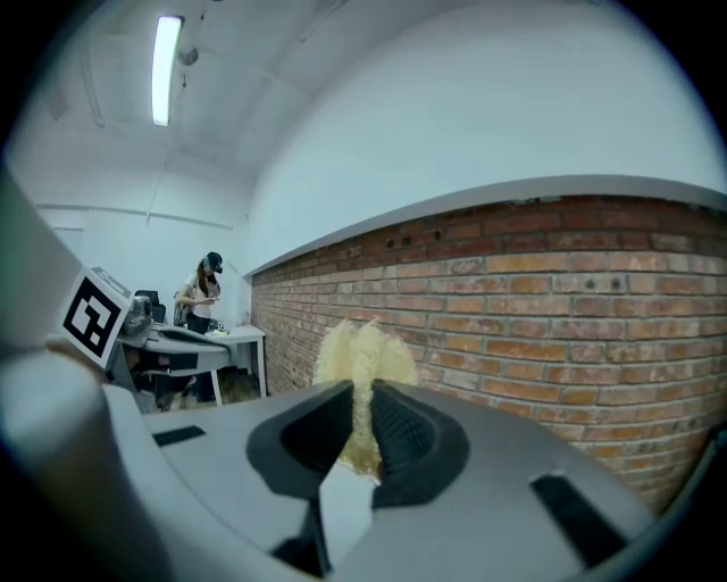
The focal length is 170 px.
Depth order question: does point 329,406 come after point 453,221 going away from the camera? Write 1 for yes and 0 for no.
0

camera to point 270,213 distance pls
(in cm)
135 cm.

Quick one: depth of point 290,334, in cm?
122 cm.

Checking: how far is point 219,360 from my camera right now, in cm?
16 cm.

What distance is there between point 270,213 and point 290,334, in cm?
107 cm.

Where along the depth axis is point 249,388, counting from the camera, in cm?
171 cm.

